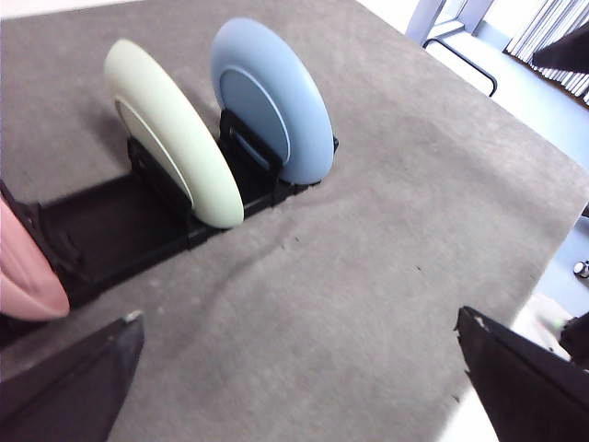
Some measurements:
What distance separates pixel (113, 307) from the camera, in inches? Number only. 16
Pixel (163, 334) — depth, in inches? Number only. 16
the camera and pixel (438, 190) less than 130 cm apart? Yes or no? Yes.
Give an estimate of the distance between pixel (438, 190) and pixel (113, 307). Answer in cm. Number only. 48
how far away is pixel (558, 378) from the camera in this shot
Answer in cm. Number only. 8
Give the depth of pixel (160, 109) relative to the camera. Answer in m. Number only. 0.32
